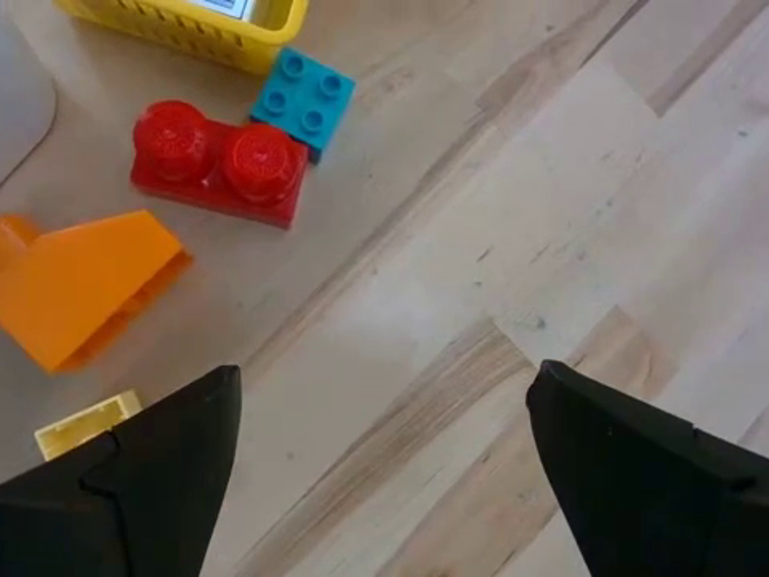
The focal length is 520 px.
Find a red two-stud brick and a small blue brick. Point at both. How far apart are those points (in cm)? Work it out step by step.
Red two-stud brick: pixel (221, 167), depth ≈ 18.6 cm
Small blue brick: pixel (306, 90), depth ≈ 20.2 cm
Gap across the image ≈ 4.5 cm
Depth gap = 20.2 - 18.6 = 1.6 cm
Total distance = sqrt(gap across the image^2 + depth gap^2) = sqrt(4.5^2 + 1.6^2) = 4.8 cm
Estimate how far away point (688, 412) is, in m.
0.236
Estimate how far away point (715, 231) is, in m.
0.243
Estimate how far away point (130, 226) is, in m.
0.181
